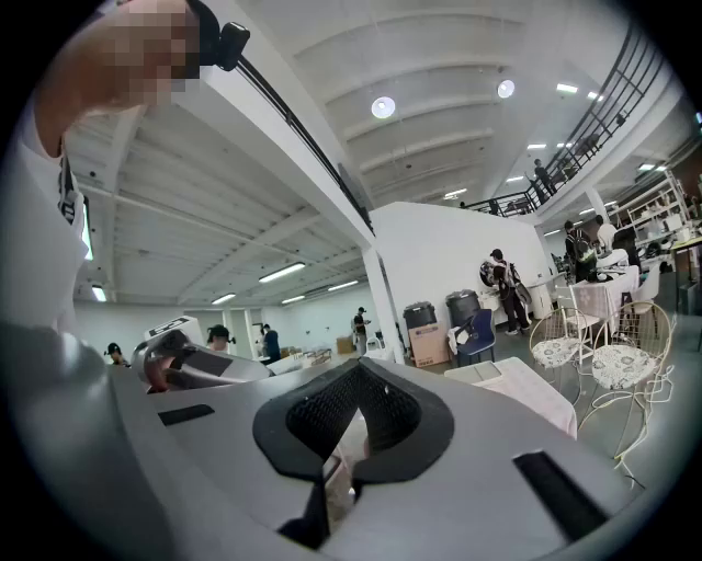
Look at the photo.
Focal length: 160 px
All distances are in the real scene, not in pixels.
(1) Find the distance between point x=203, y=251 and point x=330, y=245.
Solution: about 2127 mm
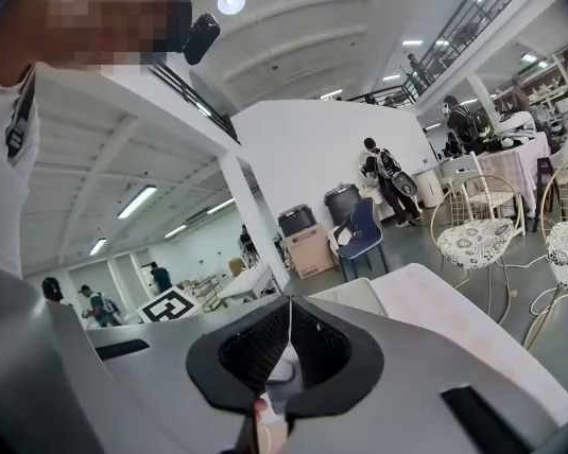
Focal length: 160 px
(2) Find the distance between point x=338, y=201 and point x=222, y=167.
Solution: about 1788 mm
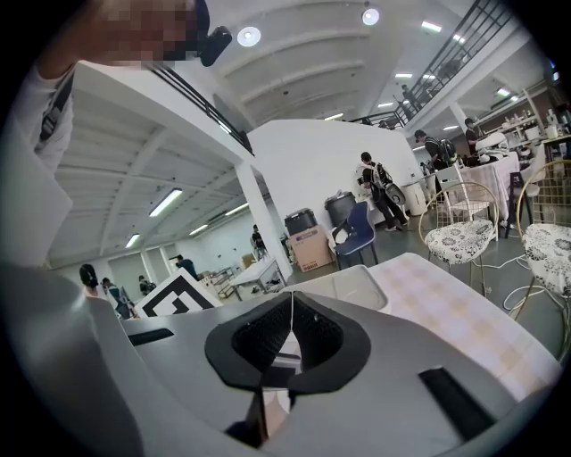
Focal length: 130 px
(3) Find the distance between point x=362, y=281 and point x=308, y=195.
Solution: about 2703 mm
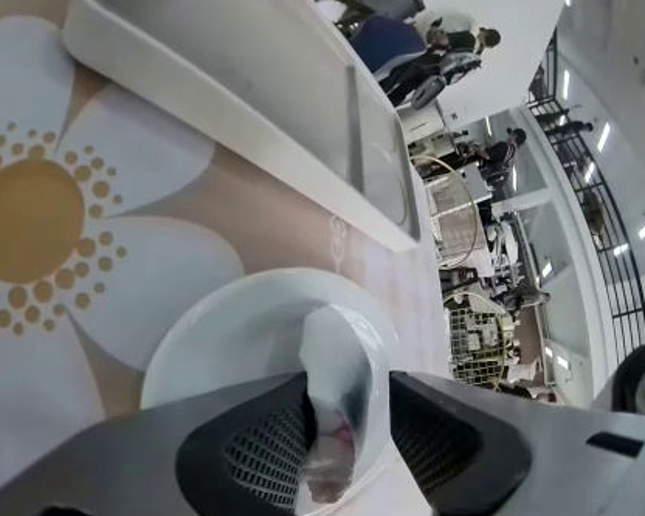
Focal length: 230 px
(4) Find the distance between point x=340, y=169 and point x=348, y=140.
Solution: about 40 mm
